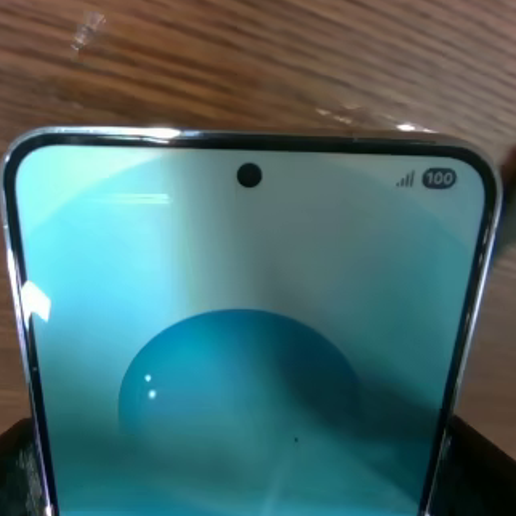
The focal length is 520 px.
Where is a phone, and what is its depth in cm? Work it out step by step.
Pixel: (249, 266)
Endpoints: (20, 338), (468, 338)
Size in the image = 468 - 20 = 448 px
Physical size: about 7.8 cm
Distance = focal length * physical size / size in the image = 520 * 7.8 / 448 = 9.1 cm
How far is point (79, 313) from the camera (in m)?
0.089
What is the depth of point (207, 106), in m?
0.108
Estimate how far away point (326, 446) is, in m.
0.098
